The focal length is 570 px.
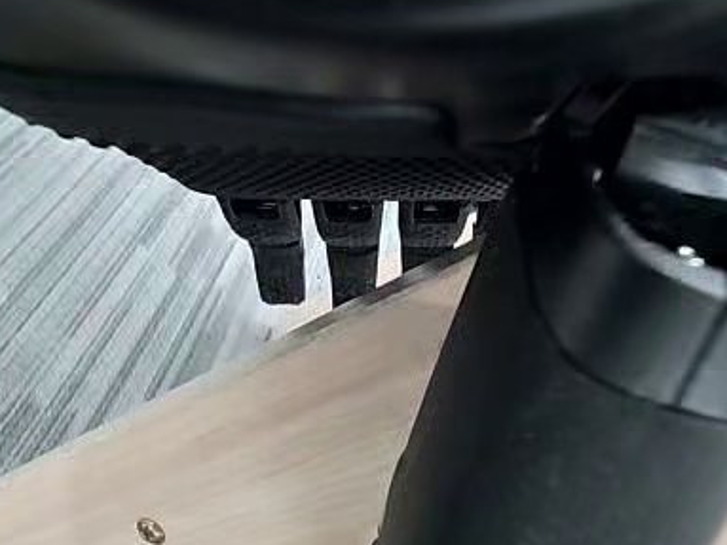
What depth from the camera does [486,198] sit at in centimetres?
8.5

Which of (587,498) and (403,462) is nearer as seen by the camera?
(587,498)

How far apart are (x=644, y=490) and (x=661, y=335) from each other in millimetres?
21

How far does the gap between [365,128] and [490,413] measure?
3.7cm

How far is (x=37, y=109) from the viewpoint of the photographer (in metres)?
0.07

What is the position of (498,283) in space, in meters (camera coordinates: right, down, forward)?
(0.016, 0.001, 0.066)

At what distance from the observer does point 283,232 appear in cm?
13.1

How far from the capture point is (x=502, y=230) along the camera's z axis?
0.217 ft

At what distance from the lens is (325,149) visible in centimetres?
7.3

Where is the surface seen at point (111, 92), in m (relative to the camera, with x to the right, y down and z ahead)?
(-0.027, -0.019, 0.065)

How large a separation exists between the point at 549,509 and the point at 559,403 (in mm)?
16

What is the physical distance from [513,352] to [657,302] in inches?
0.66

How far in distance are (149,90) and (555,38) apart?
0.04 m

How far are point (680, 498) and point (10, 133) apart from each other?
128.2 centimetres

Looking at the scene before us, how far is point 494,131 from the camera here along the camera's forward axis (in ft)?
0.20

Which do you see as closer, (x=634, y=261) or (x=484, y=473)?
(x=634, y=261)

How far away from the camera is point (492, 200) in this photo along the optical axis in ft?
0.28

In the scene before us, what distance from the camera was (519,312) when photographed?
0.202ft

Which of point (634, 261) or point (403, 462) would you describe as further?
point (403, 462)

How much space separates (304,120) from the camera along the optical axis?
0.220 feet

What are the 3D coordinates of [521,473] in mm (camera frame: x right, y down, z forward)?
(19, 24, 68)
